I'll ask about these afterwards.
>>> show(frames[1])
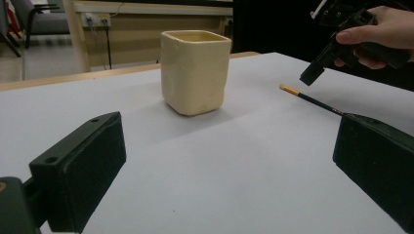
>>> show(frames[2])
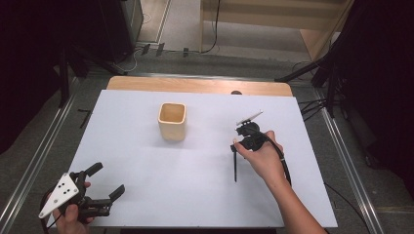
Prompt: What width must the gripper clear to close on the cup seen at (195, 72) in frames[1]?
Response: ~0.099 m

